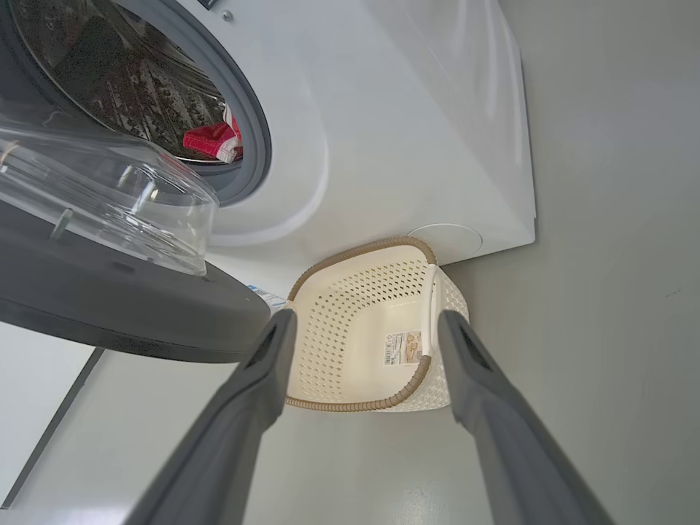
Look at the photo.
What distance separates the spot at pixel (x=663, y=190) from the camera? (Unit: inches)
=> 17.1 inches
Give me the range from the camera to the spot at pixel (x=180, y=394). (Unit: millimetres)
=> 1016 millimetres
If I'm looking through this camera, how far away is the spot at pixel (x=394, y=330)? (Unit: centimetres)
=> 62.0 centimetres
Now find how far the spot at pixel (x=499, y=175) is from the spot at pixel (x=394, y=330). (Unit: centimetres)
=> 31.2 centimetres
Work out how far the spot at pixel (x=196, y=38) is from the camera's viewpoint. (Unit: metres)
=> 0.323 metres
